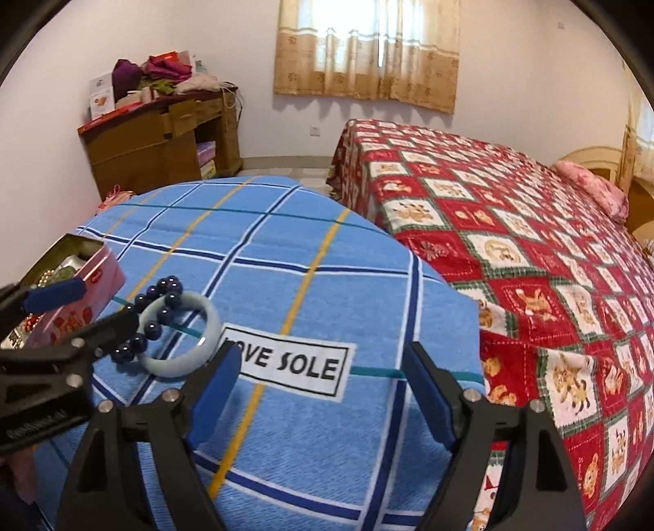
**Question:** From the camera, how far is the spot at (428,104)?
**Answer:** Somewhere near 154.8 cm.

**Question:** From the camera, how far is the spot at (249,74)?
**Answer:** Somewhere near 147.1 cm.

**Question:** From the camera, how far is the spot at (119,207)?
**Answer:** Somewhere near 30.9 cm.

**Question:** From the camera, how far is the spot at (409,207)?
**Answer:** Somewhere near 33.7 cm.

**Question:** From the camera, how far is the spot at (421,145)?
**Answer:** Somewhere near 67.0 cm.

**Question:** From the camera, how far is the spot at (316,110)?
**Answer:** Somewhere near 173.2 cm.

